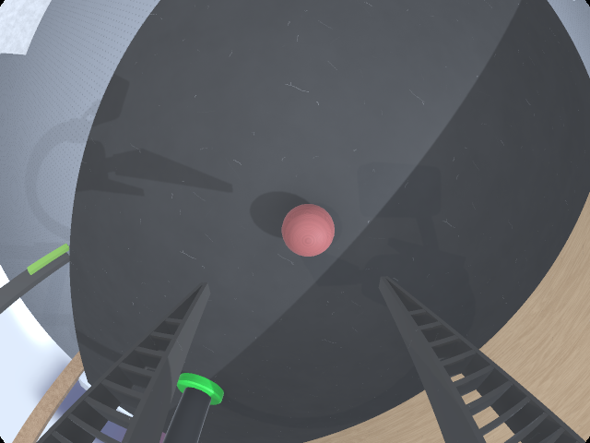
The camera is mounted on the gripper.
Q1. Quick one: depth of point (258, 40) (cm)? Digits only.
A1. 15.2

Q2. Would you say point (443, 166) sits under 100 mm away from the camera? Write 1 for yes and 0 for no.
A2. 0

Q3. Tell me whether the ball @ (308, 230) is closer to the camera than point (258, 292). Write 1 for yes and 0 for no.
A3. 1

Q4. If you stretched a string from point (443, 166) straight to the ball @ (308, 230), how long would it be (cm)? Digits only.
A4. 14.4

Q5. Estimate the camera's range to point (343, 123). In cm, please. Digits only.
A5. 17.4

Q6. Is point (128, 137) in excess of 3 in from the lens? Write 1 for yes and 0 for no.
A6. 1

